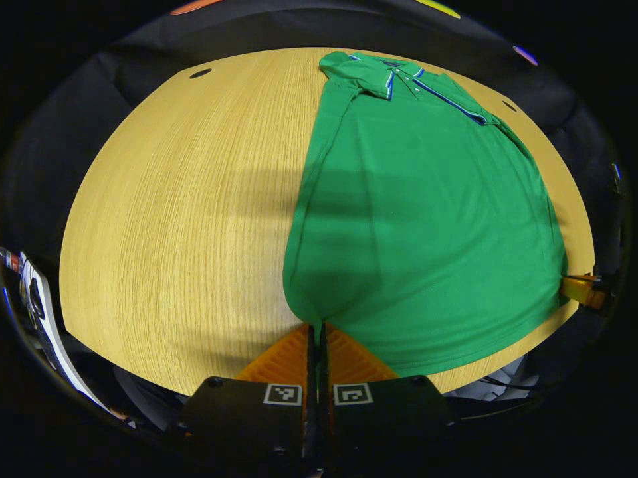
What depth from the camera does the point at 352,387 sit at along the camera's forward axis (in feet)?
0.211

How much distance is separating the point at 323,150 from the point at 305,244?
0.099 m

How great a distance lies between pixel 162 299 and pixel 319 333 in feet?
0.434

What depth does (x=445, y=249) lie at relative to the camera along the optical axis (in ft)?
0.492

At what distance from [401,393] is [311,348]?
65mm

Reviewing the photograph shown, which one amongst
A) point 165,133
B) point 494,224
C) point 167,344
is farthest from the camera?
point 165,133

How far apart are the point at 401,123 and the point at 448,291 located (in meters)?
0.201

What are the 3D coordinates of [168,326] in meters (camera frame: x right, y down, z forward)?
(-0.125, 0.082, 0.129)

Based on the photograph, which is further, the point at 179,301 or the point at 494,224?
the point at 494,224

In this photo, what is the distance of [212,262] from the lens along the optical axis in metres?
0.146

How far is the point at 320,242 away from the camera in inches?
6.04

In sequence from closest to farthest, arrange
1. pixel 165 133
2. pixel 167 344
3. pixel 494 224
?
pixel 167 344 < pixel 494 224 < pixel 165 133

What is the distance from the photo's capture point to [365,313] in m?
0.139

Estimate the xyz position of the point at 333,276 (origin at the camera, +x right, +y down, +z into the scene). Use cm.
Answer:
(1.0, 3.0, 14.6)

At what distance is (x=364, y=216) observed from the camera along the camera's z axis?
6.27 inches

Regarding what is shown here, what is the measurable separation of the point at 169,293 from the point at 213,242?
63mm

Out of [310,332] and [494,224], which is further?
[494,224]

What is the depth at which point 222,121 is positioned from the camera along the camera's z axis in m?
0.194

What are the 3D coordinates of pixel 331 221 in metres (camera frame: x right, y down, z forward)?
(0.009, -0.015, 0.158)

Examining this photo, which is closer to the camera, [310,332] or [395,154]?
[310,332]

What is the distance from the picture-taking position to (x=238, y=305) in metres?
0.139

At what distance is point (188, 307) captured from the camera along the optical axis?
0.445 ft

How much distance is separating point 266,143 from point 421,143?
0.157 meters
